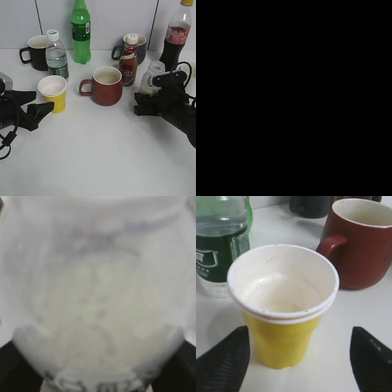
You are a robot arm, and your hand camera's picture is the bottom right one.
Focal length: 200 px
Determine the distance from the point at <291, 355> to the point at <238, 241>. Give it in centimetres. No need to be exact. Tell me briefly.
About 11 centimeters, straight-line.
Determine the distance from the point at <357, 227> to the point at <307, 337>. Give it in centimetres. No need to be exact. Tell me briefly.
About 12 centimeters, straight-line.
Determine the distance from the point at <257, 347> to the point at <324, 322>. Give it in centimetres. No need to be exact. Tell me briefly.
About 8 centimeters, straight-line.
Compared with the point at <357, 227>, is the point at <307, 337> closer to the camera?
Yep
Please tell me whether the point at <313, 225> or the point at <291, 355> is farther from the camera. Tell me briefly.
The point at <313, 225> is further away.
